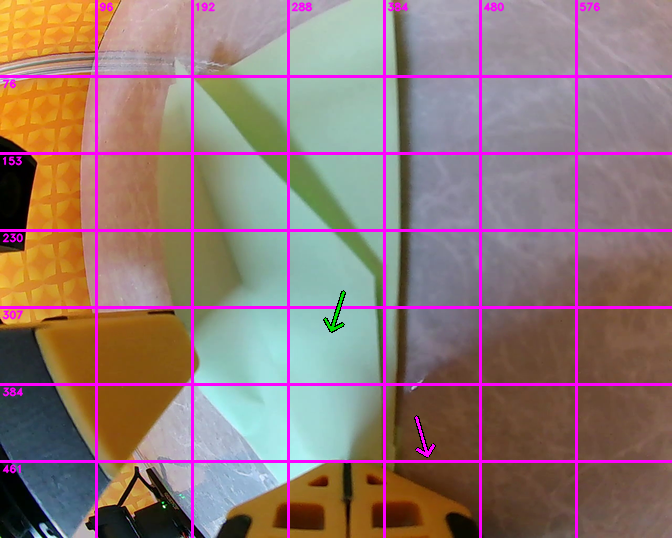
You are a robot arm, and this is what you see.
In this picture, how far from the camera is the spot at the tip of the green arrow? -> 7.9 centimeters.
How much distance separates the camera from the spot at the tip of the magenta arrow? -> 7.1 centimeters.
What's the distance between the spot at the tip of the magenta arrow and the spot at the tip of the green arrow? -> Roughly 3.6 centimeters.
